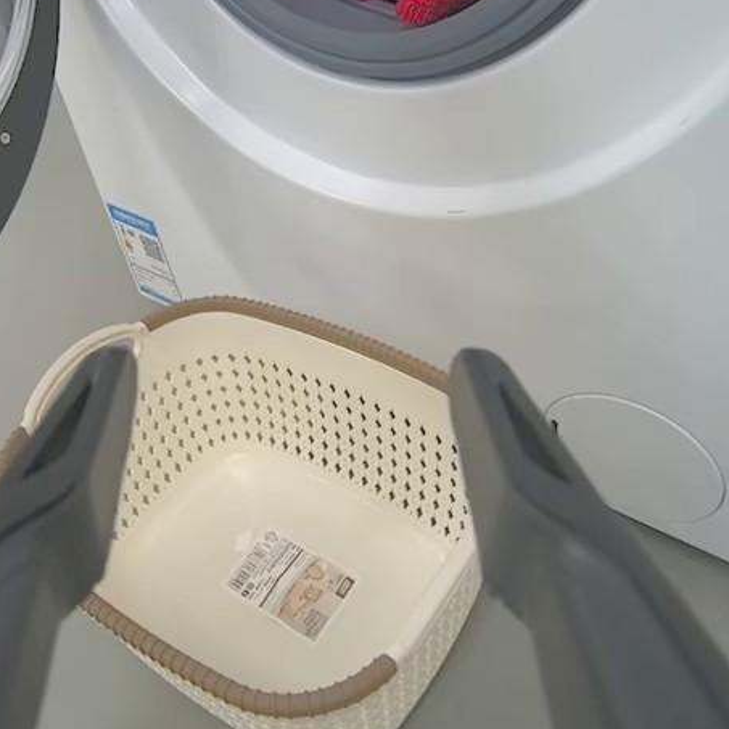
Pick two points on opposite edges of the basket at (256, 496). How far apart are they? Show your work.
Actual size ≈ 22.4 cm
Edge pixels: (153, 668), (354, 334)
Apparent size = √((354 - 153)² + (668 - 334)²) = 390 px
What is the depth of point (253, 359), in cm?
56.4
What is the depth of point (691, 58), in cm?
31.4
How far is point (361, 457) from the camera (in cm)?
54.4
